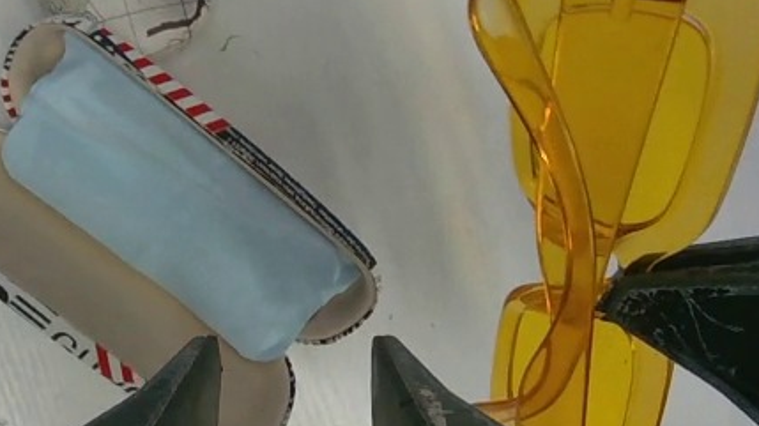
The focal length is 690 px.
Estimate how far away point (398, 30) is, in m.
0.31
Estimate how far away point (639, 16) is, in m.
0.12
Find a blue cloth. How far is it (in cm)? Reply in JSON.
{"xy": [101, 149], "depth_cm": 24.8}
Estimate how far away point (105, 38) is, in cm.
22.6
